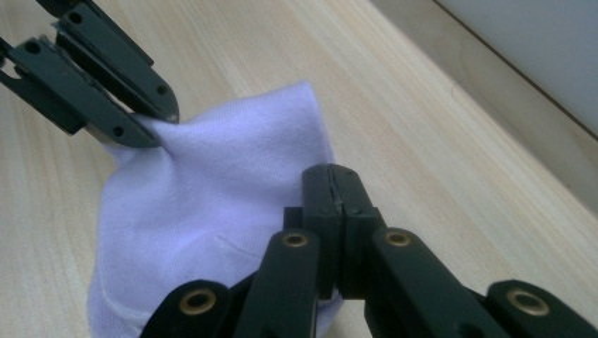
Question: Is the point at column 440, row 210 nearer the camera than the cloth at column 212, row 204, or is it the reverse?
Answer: the cloth at column 212, row 204

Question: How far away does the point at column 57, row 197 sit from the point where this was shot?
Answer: 13 cm

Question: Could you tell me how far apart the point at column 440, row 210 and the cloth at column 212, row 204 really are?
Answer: 9 cm

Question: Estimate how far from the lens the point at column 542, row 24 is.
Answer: 13 cm

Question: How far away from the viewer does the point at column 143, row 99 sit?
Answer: 9 cm

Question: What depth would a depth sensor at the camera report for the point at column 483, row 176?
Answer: 13 cm

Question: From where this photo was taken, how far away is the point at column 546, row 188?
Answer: 13 cm

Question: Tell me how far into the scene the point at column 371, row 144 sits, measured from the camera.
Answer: 14 cm

